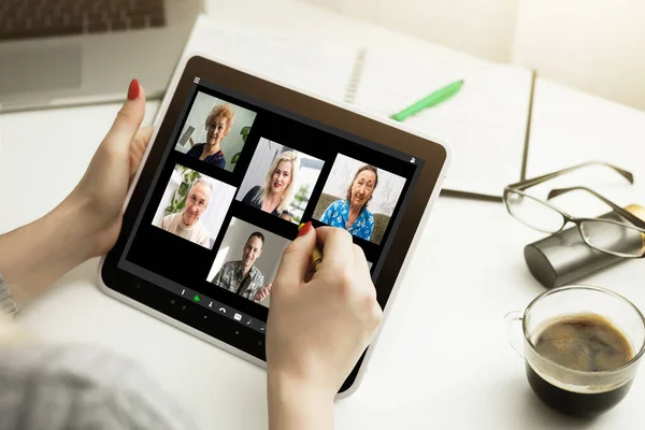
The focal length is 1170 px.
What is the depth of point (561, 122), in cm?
115.8
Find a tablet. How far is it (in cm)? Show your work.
Location: (260, 200)
Endpoints: (99, 268), (434, 139)
Span in the image = sqrt((434 - 99)^2 + (268 - 139)^2) = 359 px
Physical span ≈ 30.2 cm
Distance from the camera = focal length * physical span / span in the image = 1170 * 30.2 / 359 = 98.4 cm
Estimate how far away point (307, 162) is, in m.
0.977
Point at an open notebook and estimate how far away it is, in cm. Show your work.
Location: (396, 88)
Endpoints: (199, 24), (525, 133)
Span in the image = sqrt((525 - 199)^2 + (133 - 24)^2) = 344 px
Physical span ≈ 35.1 cm
Distance from the camera = focal length * physical span / span in the image = 1170 * 35.1 / 344 = 119.4 cm
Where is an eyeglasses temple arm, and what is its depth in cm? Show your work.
Location: (568, 170)
Endpoints: (507, 186), (630, 172)
Span in the image = sqrt((630 - 507)^2 + (186 - 172)^2) = 124 px
Physical span ≈ 11.3 cm
Distance from the camera = focal length * physical span / span in the image = 1170 * 11.3 / 124 = 106.6 cm
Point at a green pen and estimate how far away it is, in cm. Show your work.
Location: (429, 100)
Endpoints: (391, 118), (462, 83)
Span in the image = sqrt((462 - 391)^2 + (118 - 83)^2) = 79 px
Physical span ≈ 7.9 cm
Distance from the camera = focal length * physical span / span in the image = 1170 * 7.9 / 79 = 117.0 cm
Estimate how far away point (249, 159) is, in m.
0.990
